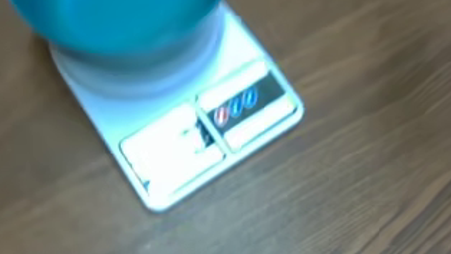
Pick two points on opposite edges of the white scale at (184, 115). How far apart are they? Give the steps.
Real size ≈ 15.3 cm
Opposite edges: (101, 134), (254, 37)
Size in pixels = sqrt((254 - 101)^2 + (134 - 37)^2) = 181 px
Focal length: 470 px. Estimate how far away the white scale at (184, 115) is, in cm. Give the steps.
Depth = focal length * real size / size in pixels = 470 * 15.3 / 181 = 39.7 cm
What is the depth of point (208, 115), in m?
0.379
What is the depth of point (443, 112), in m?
0.400
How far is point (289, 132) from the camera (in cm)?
39.4
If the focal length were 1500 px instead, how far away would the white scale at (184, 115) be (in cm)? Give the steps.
Depth = focal length * real size / size in pixels = 1500 * 15.3 / 181 = 126.8 cm
